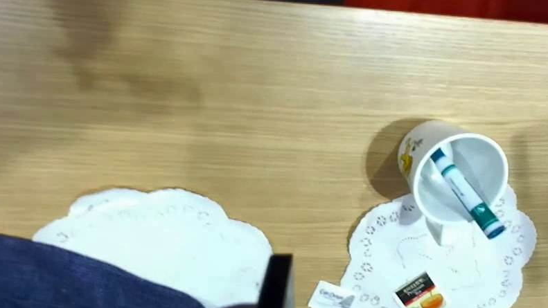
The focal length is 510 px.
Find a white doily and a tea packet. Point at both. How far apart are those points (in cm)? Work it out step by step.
White doily: at (448, 277), depth: about 63.6 cm
Tea packet: at (420, 298), depth: about 64.0 cm
Offset in the image plane: about 4.3 cm
Depth offset = 64.0 - 63.6 = 0.4 cm
Straight-line distance = sqrt(offset in the image plane^2 + depth offset^2) = sqrt(4.3^2 + 0.4^2) = 4.3 cm
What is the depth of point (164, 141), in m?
0.504
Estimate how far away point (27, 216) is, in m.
0.511
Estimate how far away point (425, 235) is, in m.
0.603
